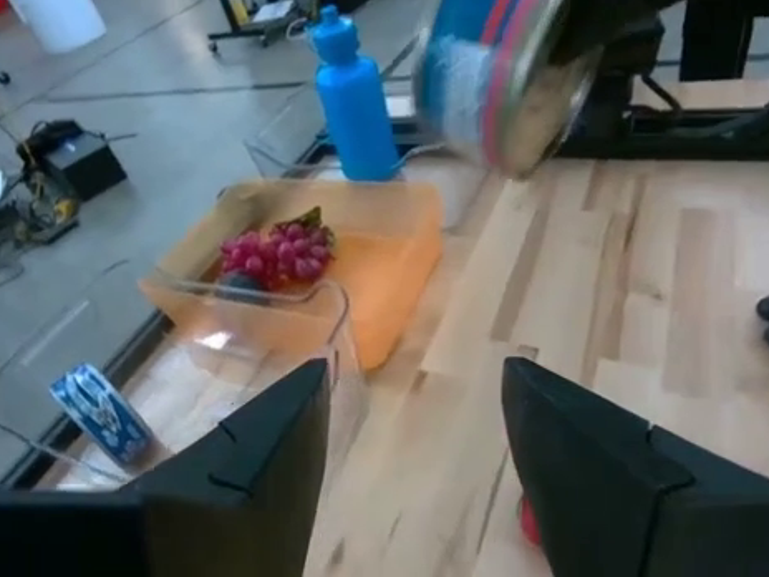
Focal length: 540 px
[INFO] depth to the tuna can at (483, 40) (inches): 8.0
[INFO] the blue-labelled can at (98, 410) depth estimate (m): 0.387
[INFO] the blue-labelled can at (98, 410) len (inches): 3.4
